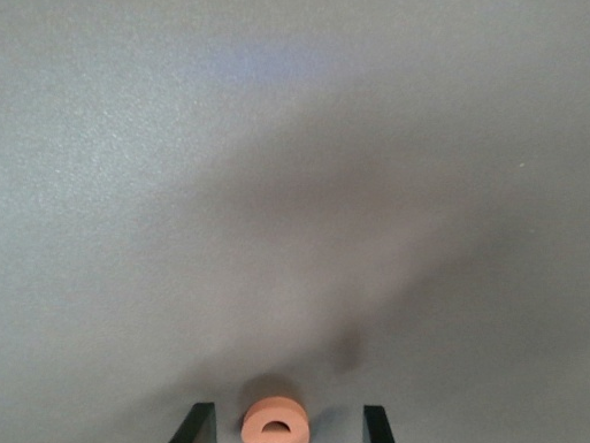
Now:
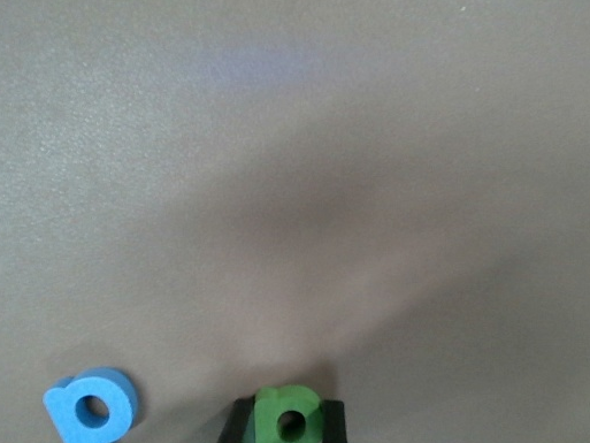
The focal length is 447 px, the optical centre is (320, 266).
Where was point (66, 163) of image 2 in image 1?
[176, 303]
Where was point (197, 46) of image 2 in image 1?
[291, 203]
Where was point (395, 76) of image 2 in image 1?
[462, 221]
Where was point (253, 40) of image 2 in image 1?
[339, 197]
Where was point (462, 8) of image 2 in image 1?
[523, 162]
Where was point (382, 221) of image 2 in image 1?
[447, 342]
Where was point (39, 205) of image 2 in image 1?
[153, 337]
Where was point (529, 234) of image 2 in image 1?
[576, 348]
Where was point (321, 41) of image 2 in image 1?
[398, 195]
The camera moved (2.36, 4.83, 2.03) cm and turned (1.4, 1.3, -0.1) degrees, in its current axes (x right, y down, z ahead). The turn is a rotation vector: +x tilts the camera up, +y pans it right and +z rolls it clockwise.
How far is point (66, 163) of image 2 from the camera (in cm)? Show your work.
Match in image 1: (176, 303)
Lens distortion: small
Corrected for the turn = (176, 303) rotated by (-1.4, -1.3, 0.1) degrees = (164, 314)
Shift in y = 314 - 163 = 151 px
Pixels from centre = 314 - 266 = 48 px
Depth = (focal length × move down - pixels from centre × move ahead) / shift = (447 × 4.83 - 48 × 2.03) / 151 = (2159.01 - 97.44) / 151 = 2061.57 / 151 = 13.7 cm
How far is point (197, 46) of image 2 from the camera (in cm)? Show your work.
Match in image 1: (291, 203)
Lens distortion: small
Corrected for the turn = (291, 203) rotated by (-1.4, -1.3, 0.1) degrees = (281, 214)
Shift in y = 214 - 46 = 168 px
Pixels from centre = 214 - 266 = -52 px
Depth = (focal length × move down - pixels from centre × move ahead) / shift = (447 × 4.83 - (-52) × 2.03) / 168 = (2159.01 - (-105.56)) / 168 = 2264.57 / 168 = 13.5 cm
